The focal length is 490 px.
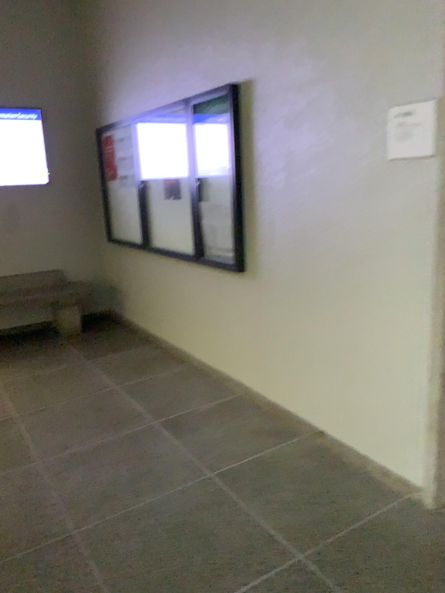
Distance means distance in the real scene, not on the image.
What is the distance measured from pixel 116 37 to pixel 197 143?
1.78m

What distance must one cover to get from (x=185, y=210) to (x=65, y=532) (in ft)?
7.66

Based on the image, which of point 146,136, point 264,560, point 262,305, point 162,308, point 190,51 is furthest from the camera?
point 162,308

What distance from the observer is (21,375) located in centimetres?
389

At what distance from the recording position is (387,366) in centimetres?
227

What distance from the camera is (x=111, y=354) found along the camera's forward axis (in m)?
4.28

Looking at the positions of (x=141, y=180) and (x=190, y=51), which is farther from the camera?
(x=141, y=180)

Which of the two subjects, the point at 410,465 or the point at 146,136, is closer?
the point at 410,465

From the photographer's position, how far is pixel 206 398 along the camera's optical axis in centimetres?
334

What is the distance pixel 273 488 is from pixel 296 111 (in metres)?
1.87

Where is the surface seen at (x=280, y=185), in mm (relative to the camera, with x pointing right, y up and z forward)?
(327, 581, 2732)

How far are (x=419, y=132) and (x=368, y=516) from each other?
1609mm

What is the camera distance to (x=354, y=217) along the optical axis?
90.7 inches

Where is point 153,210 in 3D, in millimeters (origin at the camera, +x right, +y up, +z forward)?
(-587, 678, 4215)

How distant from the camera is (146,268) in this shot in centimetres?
456

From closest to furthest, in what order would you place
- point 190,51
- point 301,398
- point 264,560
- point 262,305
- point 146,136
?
point 264,560 → point 301,398 → point 262,305 → point 190,51 → point 146,136

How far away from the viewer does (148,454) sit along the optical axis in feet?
8.79

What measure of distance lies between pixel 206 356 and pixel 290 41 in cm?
225

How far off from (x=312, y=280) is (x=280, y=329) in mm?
450

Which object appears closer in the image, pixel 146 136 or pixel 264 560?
pixel 264 560

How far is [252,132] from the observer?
287 cm

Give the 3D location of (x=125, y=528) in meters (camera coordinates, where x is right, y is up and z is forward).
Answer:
(-0.41, -1.02, 2.12)

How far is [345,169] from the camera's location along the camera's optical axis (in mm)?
2305
